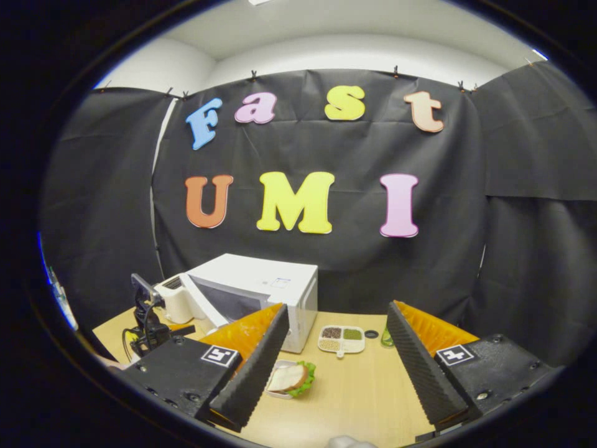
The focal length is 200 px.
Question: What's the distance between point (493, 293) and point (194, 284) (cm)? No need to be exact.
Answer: 114 centimeters or so.

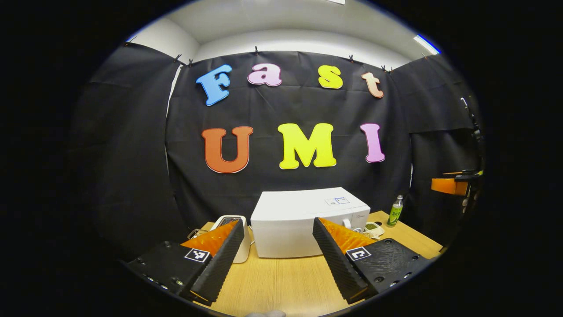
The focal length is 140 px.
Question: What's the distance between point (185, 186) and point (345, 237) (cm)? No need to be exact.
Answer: 87 centimeters or so.

